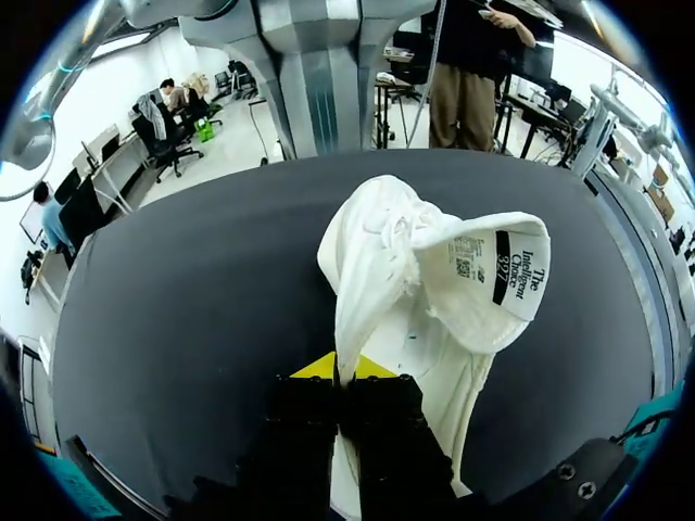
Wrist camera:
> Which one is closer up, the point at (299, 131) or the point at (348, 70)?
The point at (348, 70).
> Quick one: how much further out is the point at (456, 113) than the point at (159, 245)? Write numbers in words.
Seventy-three centimetres.
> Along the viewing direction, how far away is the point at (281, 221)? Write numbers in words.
Thirty centimetres.
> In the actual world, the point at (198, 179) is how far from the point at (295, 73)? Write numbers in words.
One hundred ninety-six centimetres.
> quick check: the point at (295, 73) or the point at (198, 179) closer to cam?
The point at (295, 73).
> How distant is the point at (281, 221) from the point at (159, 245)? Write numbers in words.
Twenty-four centimetres.
